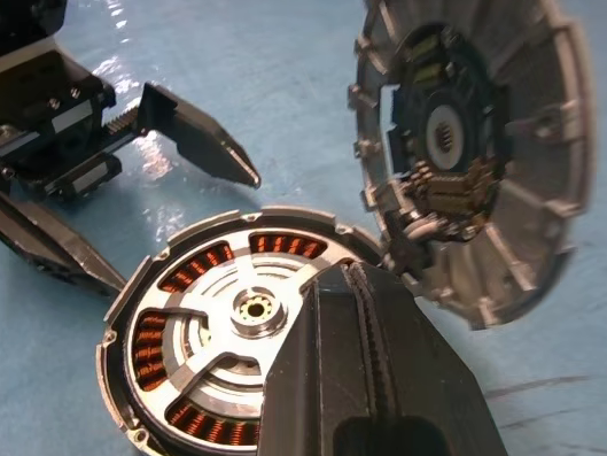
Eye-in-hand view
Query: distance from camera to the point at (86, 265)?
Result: About 16.4 cm
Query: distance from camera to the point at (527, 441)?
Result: About 13.8 cm
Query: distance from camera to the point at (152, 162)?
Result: About 25.8 cm
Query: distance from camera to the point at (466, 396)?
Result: About 6.3 cm
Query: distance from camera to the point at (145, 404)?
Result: About 12.5 cm
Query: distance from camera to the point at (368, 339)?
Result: About 7.2 cm
